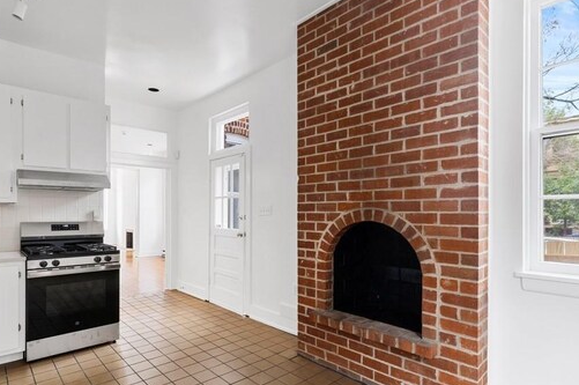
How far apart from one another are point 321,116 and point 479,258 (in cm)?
157

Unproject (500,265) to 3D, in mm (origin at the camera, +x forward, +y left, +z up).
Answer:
(2138, -1261, -445)

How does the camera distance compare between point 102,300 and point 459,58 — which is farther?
point 102,300

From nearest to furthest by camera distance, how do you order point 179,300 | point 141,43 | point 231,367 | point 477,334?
1. point 477,334
2. point 231,367
3. point 141,43
4. point 179,300

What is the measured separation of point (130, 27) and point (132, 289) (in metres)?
3.84

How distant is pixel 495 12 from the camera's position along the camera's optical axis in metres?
2.22

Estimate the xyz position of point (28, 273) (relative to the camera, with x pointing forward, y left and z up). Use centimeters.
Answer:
(259, 217, -67)

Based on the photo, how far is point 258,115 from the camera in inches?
157

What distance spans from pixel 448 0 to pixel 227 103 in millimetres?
2932

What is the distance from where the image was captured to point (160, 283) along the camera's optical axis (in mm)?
5596

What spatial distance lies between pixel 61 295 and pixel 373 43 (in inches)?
129

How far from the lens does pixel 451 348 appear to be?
6.73ft

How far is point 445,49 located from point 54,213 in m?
3.71

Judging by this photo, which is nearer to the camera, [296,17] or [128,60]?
[296,17]

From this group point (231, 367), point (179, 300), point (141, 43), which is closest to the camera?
point (231, 367)

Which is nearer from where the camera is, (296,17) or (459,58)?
(459,58)

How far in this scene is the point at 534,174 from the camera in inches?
83.2

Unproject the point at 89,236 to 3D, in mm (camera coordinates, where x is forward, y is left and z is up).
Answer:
(3517, 2206, -484)

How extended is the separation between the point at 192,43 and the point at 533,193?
3.05 m

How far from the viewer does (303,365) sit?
2724 millimetres

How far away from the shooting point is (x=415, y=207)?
2.27 metres

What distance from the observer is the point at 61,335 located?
2750 millimetres

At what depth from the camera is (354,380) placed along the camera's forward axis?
2503mm
